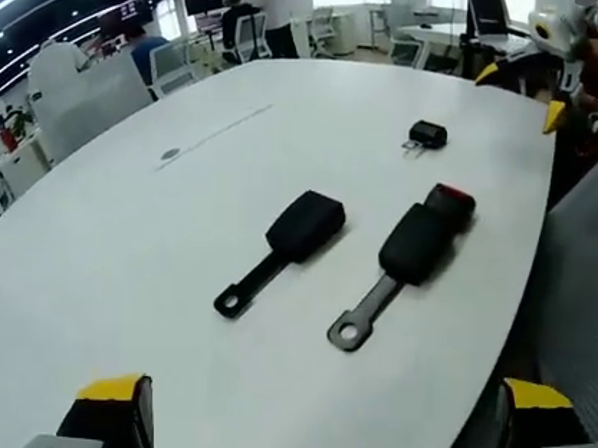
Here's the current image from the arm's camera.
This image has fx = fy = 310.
| more distant of the spot at pixel (324, 10) / the spot at pixel (380, 328) | the spot at pixel (324, 10) |
| the spot at pixel (168, 424) range from camera | 7.7 inches |
| farther object (the spot at pixel (493, 150) | the spot at pixel (401, 333)) | the spot at pixel (493, 150) |
| the spot at pixel (463, 319) depth estimate | 8.8 inches |
| the spot at pixel (518, 316) depth from viewpoint | 8.9 inches |
